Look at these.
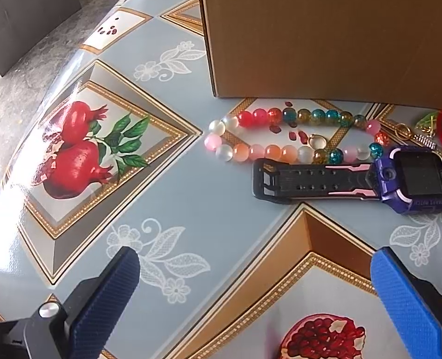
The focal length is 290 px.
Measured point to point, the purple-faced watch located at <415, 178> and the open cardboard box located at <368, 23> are 90 mm apart.
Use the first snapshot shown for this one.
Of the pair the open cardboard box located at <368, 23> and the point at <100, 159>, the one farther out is the point at <100, 159>.
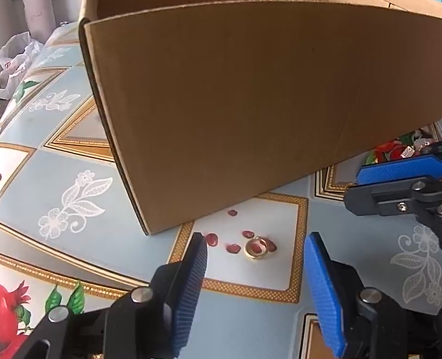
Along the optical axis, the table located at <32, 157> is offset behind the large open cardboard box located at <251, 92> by 84 mm.
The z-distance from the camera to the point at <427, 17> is 108 mm.
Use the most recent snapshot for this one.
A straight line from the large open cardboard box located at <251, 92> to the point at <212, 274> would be 87 mm long.
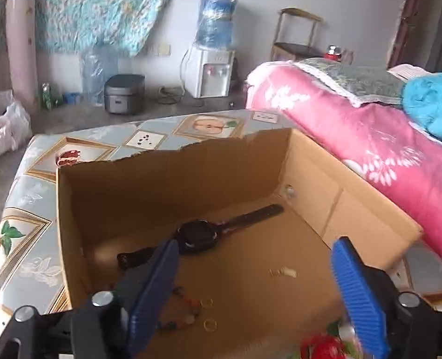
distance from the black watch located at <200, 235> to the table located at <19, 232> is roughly 250 mm
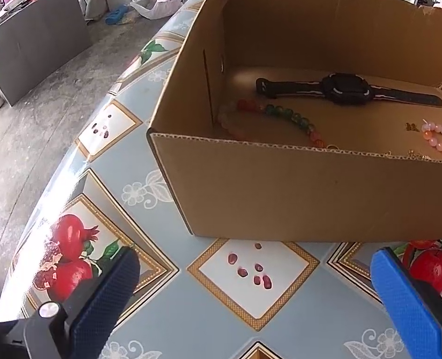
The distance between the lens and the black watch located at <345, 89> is 264 mm.
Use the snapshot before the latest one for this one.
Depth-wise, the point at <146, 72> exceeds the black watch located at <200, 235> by 1620 mm.
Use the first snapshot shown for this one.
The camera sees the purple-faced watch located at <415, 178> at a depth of 134 mm.
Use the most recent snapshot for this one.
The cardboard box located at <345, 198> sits 136 mm from the camera.
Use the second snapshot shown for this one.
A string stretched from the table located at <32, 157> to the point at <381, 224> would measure 254 mm.
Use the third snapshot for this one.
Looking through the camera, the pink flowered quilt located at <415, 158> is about 515 mm away.
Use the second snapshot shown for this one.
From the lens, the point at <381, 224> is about 151 mm away.
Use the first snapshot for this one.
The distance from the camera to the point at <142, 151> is 175 mm.
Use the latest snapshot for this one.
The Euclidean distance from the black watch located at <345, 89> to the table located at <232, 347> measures 256 mm.
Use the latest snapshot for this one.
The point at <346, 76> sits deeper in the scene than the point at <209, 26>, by 67 mm.
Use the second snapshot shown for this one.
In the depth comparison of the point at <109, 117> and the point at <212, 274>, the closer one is the point at <109, 117>.
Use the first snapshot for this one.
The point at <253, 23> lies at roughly 129 mm from the camera.
